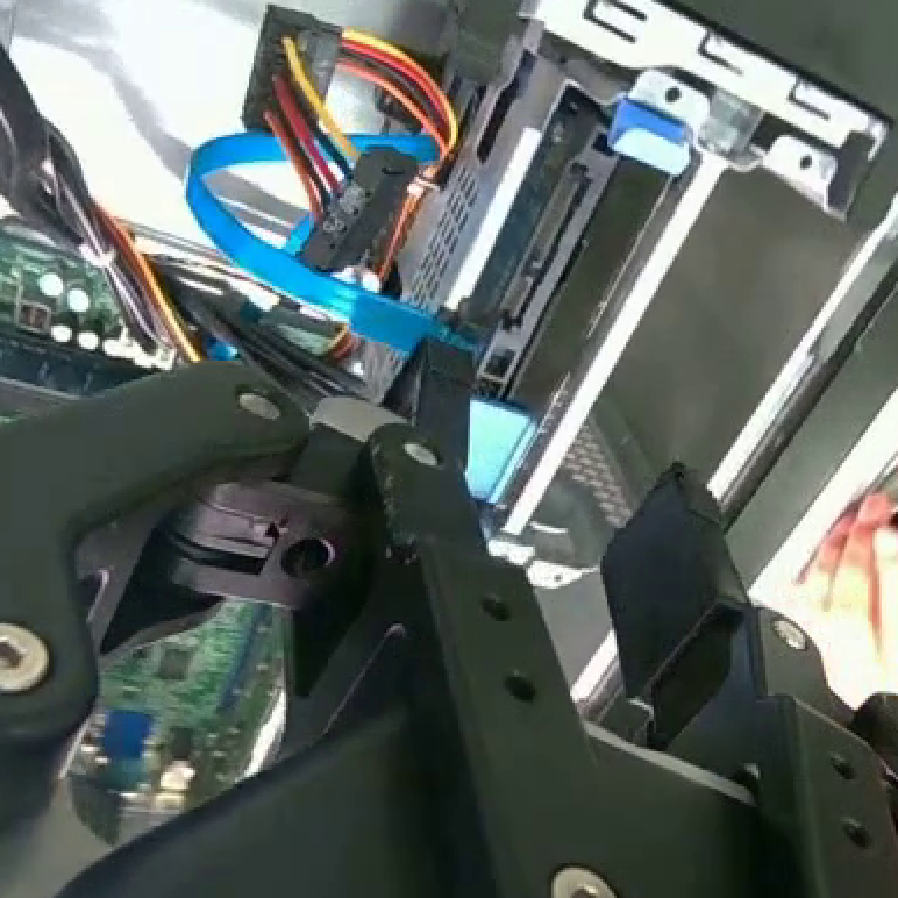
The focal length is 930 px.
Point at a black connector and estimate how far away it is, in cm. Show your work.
Position in the image: (364, 212)
Endpoints: (326, 271), (399, 155)
Size in pixels = √((399 - 326)² + (271 - 155)²) = 137 px
Real size ≈ 2.4 cm
Distance from the camera = focal length × real size / size in pixels = 930 × 2.4 / 137 = 16.3 cm
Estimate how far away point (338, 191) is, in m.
0.164
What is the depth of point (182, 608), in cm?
9.9
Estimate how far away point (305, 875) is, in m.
0.063
